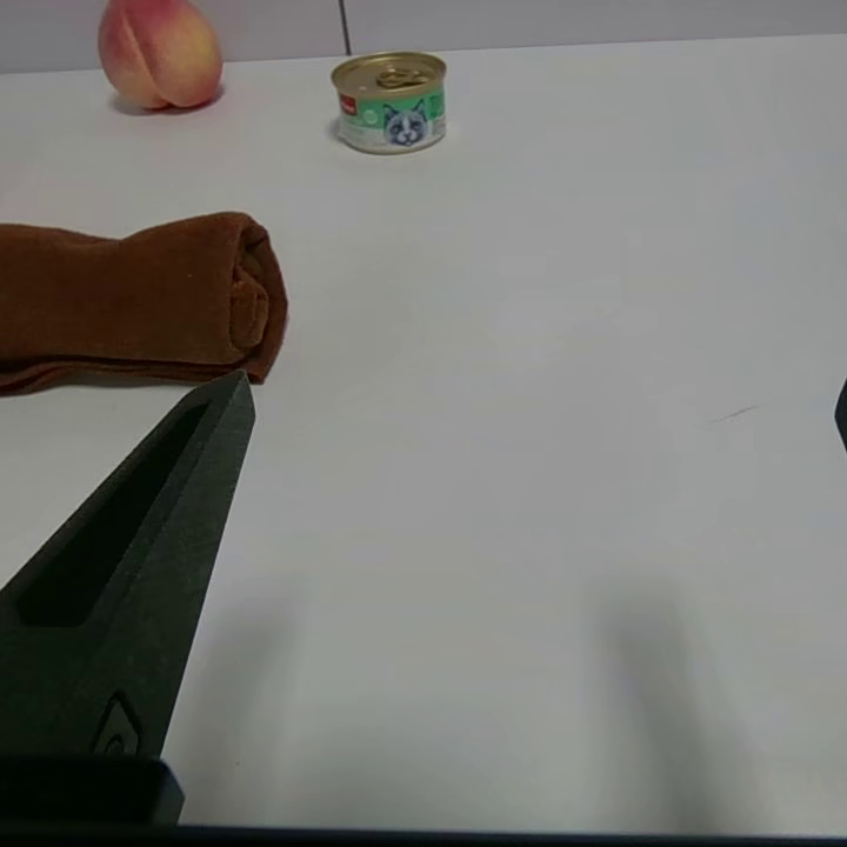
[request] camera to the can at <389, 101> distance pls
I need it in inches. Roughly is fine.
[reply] Approx. 17 in.
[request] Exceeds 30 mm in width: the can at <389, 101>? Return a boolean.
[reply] True
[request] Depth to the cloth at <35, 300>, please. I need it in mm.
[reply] Approx. 271 mm.
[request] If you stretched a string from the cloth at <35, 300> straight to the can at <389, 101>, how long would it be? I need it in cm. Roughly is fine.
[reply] Approx. 23 cm.
